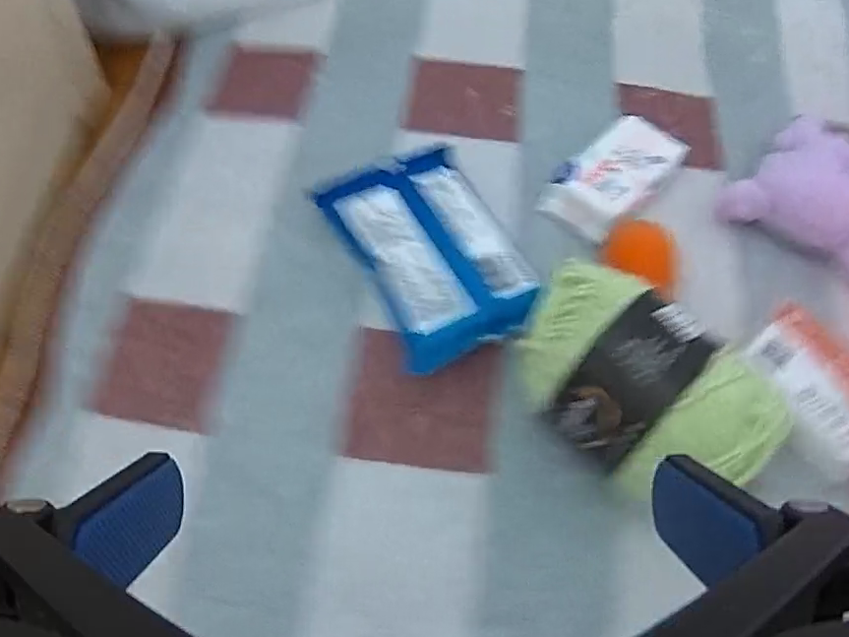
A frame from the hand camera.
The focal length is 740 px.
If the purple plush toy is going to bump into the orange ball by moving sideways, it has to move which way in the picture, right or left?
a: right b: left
b: left
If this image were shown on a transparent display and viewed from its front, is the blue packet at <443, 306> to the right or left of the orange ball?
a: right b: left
b: left
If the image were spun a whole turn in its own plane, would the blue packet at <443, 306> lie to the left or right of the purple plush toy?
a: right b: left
b: left
